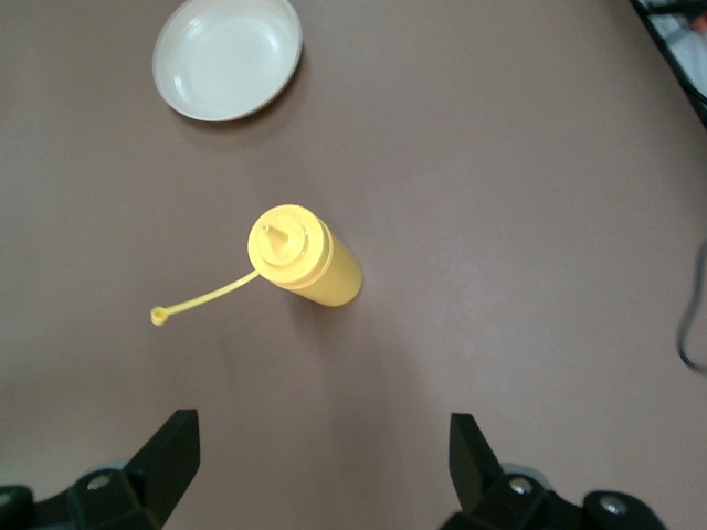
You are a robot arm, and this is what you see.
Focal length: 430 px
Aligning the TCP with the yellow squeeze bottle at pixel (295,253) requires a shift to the left.
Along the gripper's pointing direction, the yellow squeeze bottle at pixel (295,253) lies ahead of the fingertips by 6in.
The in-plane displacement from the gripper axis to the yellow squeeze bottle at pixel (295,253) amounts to 1in left and 2in up.
